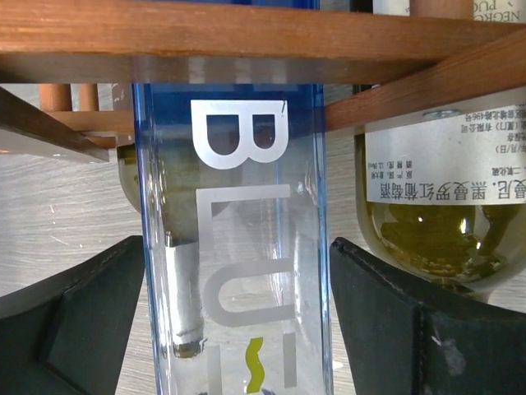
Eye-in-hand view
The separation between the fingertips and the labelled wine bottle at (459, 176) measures 8.6 cm.
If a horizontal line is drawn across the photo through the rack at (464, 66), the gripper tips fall below it.
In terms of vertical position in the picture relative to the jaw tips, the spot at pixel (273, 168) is further up.
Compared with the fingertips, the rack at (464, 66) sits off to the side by 4.5 cm right.
